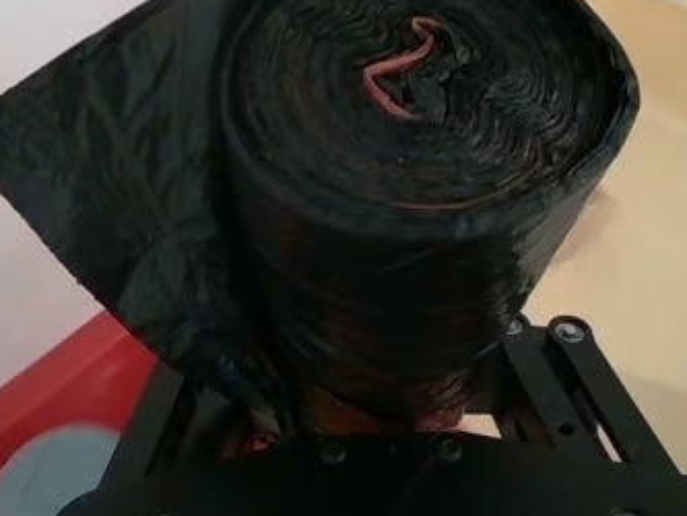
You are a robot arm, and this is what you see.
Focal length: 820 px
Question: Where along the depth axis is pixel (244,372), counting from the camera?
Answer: 12.1 cm

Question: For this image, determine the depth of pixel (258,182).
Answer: 9.6 cm

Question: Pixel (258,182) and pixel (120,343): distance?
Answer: 25.7 cm

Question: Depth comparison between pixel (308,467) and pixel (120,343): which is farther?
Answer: pixel (120,343)

